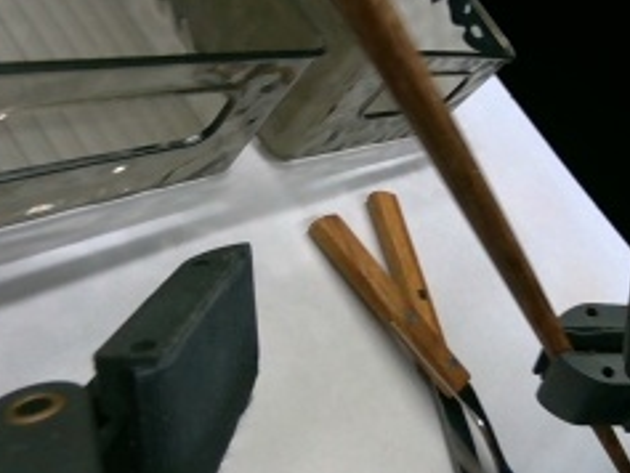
What's the depth to point (x=352, y=426) (m)?
0.225
Please report the distance between the lens and point (x=67, y=142). (in m)
0.223
Guess how far point (x=357, y=147) is from the lens. (in m)
0.327
For point (x=57, y=139) and point (x=6, y=466), whose distance to the camera is larger?
point (x=57, y=139)
